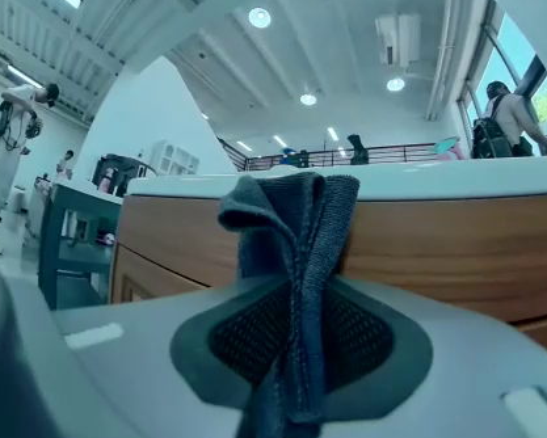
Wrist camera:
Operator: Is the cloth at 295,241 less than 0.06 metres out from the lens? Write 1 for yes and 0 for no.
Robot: 0
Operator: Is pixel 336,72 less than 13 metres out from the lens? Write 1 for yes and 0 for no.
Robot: 1
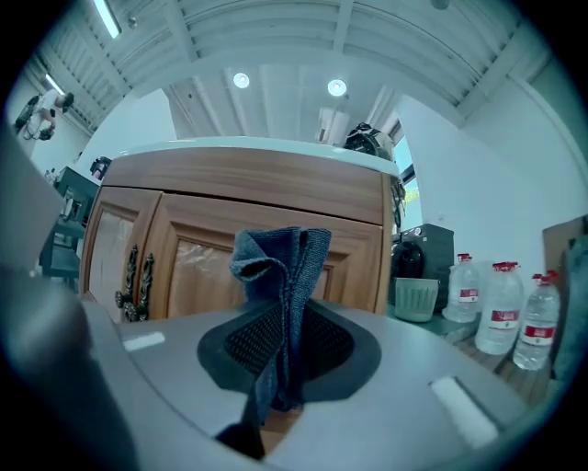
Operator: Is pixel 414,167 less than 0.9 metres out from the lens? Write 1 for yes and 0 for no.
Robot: 0
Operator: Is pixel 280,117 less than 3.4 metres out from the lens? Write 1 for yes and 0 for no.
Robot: 0
